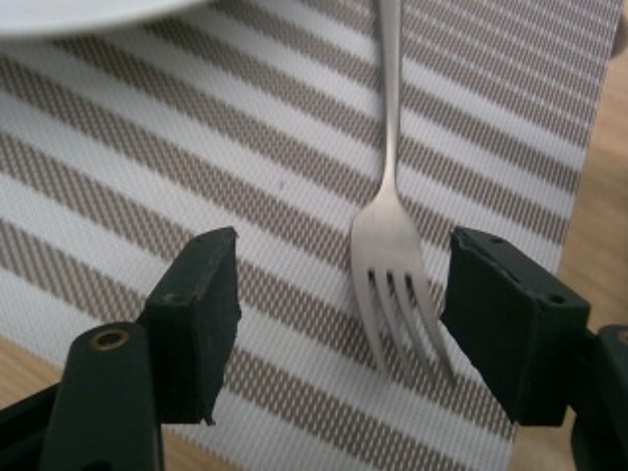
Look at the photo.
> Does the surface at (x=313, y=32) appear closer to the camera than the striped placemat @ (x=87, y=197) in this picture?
No.
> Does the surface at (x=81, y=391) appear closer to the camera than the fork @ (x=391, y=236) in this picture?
Yes.
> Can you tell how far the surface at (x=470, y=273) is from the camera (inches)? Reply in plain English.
Looking through the camera, the surface at (x=470, y=273) is about 3.4 in away.
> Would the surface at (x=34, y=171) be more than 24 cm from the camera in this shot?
No.
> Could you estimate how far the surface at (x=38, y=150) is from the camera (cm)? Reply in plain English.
The distance from the camera to the surface at (x=38, y=150) is 12.7 cm.
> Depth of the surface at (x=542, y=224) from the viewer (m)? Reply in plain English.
The surface at (x=542, y=224) sits 0.151 m from the camera.
